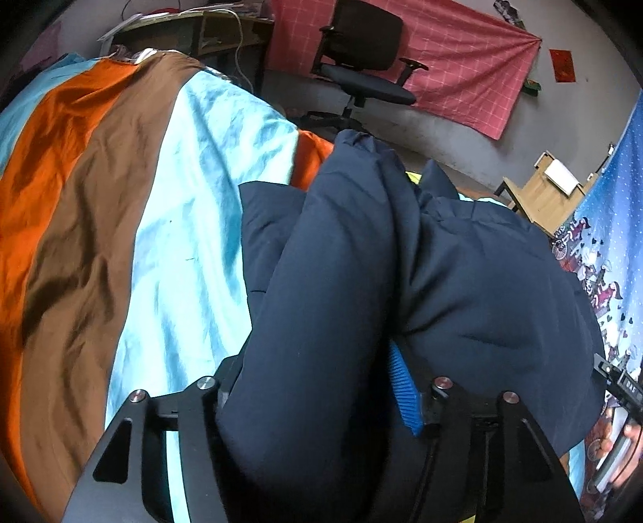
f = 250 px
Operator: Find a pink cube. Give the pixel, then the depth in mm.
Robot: I can't tell, because I don't see any pink cube.
Operator: Point to an office chair, then give the depth in mm.
Robot: (362, 60), 1054 millimeters
Operator: Let me check the distance from the point at (213, 104) to the point at (426, 99).
Robot: Close to 1685 millimeters.
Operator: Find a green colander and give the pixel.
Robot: I can't answer that: there isn't a green colander in the photo.
